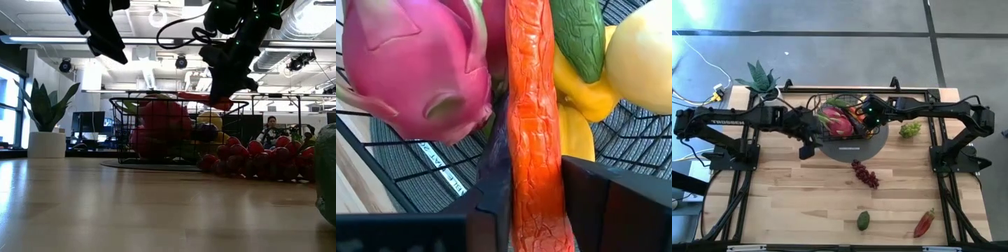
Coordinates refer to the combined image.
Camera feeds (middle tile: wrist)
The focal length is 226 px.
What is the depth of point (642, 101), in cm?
13.1
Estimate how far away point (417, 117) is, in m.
0.13
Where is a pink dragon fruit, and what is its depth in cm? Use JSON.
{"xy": [419, 70], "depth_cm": 12.3}
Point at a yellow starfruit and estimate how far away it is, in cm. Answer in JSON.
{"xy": [577, 94], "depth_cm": 17.5}
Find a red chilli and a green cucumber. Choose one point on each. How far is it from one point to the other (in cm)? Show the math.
Red chilli: pixel (527, 105), depth: about 9.2 cm
Green cucumber: pixel (580, 35), depth: about 14.6 cm
Gap across the image: about 6.3 cm
Depth gap = 14.6 - 9.2 = 5.4 cm
Distance = sqrt(gap across the image^2 + depth gap^2) = sqrt(6.3^2 + 5.4^2) = 8.3 cm
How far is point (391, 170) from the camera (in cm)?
25.6
